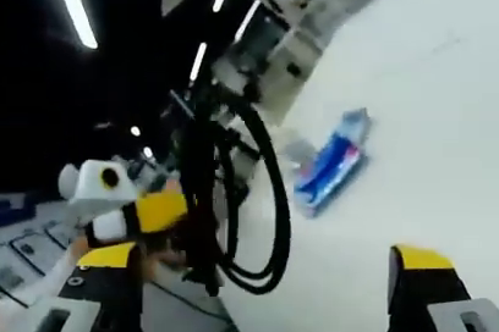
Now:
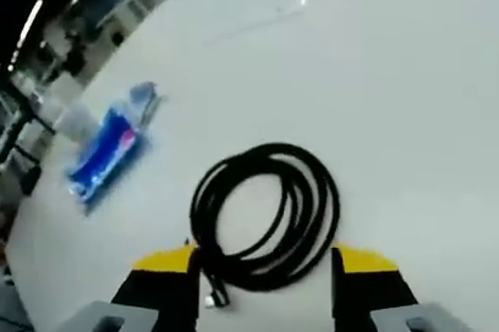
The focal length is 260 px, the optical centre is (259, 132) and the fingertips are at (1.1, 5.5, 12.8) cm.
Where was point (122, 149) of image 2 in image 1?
[348, 164]
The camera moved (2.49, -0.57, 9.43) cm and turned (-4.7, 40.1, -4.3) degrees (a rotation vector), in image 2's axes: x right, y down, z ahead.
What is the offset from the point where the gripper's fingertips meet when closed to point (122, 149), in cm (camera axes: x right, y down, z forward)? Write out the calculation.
Same point in image 1: (348, 164)
Lens distortion: too large to triangulate
Depth by eye ≈ 29.6 cm
Right of the camera ≈ -17.2 cm
Down from the camera ≈ 2.2 cm
Offset = (right, down, depth) - fingertips = (-17.2, 2.2, 29.6) - (1.1, 5.5, 12.8) = (-18.3, -3.3, 16.8) cm
Would the fingertips close on that exact spot? no
